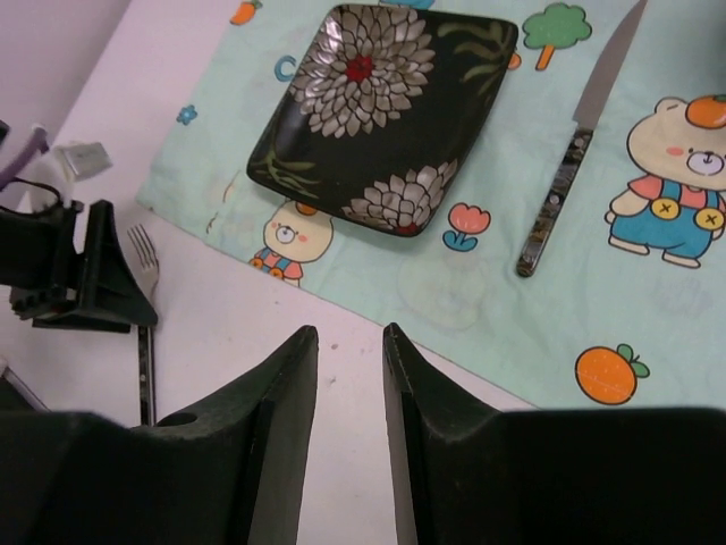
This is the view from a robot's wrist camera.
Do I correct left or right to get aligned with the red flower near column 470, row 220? Right.
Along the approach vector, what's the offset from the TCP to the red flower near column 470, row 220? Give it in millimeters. The red flower near column 470, row 220 is 167 millimeters ahead.
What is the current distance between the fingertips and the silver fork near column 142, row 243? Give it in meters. Approximately 0.406 meters.
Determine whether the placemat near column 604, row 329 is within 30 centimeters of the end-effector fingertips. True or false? true
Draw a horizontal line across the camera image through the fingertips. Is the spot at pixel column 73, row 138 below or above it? The spot at pixel column 73, row 138 appears above the fingertips in the camera image.
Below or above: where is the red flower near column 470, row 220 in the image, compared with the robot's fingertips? In the image, the red flower near column 470, row 220 is above the robot's fingertips.
